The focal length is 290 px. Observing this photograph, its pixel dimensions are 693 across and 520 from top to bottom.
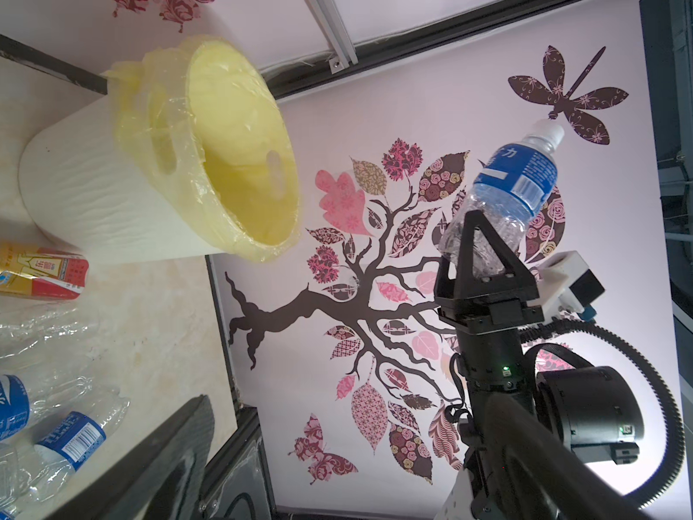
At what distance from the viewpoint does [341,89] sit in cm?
64.0

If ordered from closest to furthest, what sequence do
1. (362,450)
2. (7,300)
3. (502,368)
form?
(502,368), (7,300), (362,450)

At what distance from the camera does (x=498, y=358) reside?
0.262 m

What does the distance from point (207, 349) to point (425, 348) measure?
1.630 ft

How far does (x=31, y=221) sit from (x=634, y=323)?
0.996 m

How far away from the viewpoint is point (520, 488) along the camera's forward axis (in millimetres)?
82

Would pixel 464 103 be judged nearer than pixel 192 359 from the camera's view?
Yes

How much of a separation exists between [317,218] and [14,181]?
18.99 inches

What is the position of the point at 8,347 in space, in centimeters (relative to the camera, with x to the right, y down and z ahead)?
(-41.1, 9.9, 35.8)

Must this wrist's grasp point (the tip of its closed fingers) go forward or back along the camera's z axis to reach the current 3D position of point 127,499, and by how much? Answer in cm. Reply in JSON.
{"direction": "back", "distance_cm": 3.4}

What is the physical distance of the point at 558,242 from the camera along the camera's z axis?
570 mm

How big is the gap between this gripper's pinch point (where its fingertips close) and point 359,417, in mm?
708

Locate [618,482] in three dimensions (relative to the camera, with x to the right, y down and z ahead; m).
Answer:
(0.528, 0.404, 0.581)

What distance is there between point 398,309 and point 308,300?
220 millimetres

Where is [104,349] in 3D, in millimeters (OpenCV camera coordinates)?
(-382, 131, 464)

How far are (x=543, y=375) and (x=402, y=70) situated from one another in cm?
58.6

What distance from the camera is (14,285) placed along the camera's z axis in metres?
0.337

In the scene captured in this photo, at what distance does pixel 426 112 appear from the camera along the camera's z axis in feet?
1.978

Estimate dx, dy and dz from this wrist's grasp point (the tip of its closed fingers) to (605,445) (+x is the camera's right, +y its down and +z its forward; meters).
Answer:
(0.215, 0.097, 0.151)

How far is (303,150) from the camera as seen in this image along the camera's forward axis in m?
0.678

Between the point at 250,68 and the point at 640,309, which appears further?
the point at 640,309

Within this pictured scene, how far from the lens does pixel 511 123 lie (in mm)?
566

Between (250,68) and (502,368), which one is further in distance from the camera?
(250,68)

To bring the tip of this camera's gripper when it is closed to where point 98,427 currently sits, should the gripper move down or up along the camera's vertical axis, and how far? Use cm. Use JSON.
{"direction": "down", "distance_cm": 16.1}

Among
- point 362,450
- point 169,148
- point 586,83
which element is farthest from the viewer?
point 362,450

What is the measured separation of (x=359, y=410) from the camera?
72.6 centimetres

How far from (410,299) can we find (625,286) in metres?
0.398
